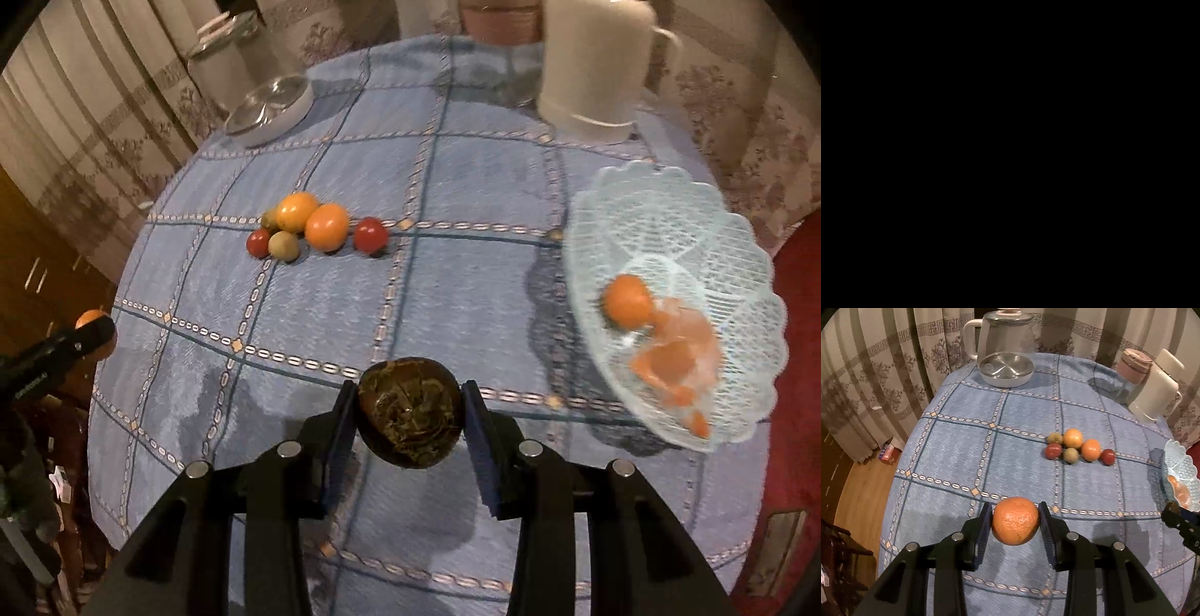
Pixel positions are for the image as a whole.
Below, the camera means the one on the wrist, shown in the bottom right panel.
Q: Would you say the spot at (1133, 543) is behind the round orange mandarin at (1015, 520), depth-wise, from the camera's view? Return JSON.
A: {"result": true}
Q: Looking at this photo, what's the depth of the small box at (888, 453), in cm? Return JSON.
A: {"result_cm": 101.7}
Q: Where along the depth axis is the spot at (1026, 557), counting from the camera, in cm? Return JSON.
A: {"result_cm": 18.9}
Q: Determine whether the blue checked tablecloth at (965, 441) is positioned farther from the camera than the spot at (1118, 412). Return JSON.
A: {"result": false}
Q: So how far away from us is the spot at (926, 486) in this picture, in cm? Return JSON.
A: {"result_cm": 22.8}
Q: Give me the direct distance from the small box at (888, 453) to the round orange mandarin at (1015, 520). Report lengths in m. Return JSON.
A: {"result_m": 1.373}
